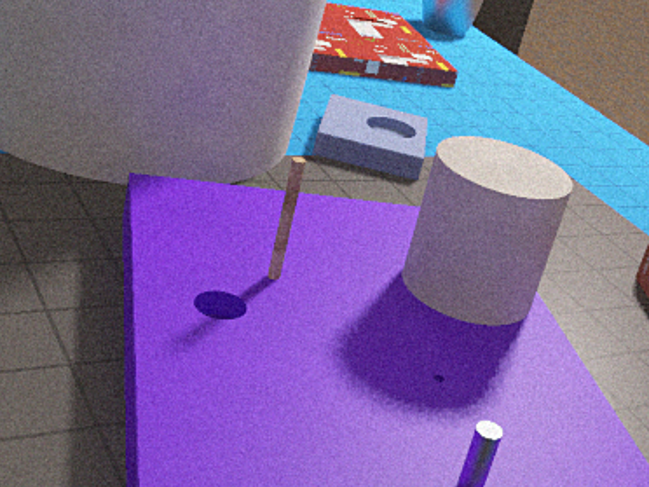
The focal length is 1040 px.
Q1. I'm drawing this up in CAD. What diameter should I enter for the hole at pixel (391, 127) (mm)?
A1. 29

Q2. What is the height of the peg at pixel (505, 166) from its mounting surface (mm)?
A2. 54

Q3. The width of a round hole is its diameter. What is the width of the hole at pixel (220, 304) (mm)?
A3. 18

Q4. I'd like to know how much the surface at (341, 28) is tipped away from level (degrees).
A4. 0

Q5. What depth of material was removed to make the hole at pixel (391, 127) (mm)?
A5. 6

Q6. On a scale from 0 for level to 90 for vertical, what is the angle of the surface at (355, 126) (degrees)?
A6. 0

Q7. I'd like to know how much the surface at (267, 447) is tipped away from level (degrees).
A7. 0

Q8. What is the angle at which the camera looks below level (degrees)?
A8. 27

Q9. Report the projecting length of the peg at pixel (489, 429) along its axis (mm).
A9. 20

